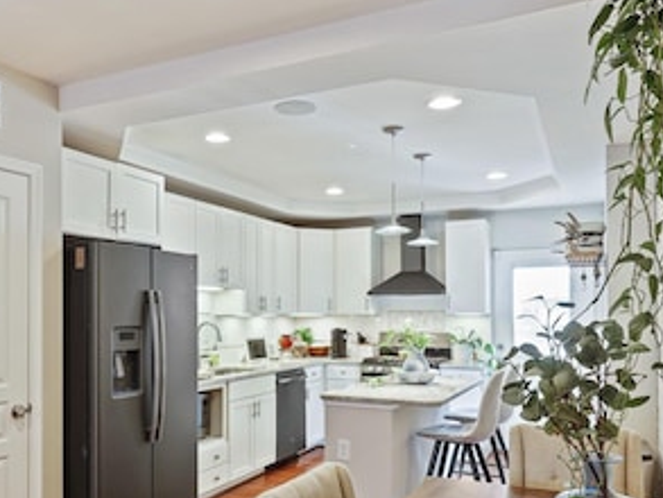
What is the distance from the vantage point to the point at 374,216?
7.18 meters

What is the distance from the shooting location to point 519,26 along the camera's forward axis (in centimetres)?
234

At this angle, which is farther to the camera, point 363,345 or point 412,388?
point 363,345

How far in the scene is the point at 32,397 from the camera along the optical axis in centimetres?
291

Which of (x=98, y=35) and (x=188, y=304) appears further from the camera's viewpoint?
(x=188, y=304)

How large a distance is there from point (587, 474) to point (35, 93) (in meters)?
2.96

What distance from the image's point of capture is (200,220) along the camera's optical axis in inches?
206

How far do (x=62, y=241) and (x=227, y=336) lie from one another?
2.81 meters

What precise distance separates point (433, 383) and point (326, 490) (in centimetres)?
298

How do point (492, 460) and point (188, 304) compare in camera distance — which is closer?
point (188, 304)

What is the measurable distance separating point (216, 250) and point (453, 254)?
2540mm

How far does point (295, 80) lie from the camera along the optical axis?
9.29 feet

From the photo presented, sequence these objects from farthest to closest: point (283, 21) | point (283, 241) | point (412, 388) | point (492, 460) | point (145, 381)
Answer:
point (283, 241), point (492, 460), point (412, 388), point (145, 381), point (283, 21)

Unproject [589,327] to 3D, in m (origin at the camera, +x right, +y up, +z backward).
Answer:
(0.45, -0.14, -1.14)

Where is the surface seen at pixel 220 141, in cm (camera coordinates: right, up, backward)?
(-78, 73, -459)

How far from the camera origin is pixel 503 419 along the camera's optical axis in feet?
13.9

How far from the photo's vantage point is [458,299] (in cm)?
655

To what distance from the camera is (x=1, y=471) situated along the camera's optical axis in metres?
2.74

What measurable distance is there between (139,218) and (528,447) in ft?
8.50

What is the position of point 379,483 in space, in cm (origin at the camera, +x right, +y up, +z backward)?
(26, -134, -354)

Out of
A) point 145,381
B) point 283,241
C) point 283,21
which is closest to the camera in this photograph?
point 283,21

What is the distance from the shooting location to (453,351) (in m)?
6.66

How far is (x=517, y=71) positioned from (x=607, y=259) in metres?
1.50
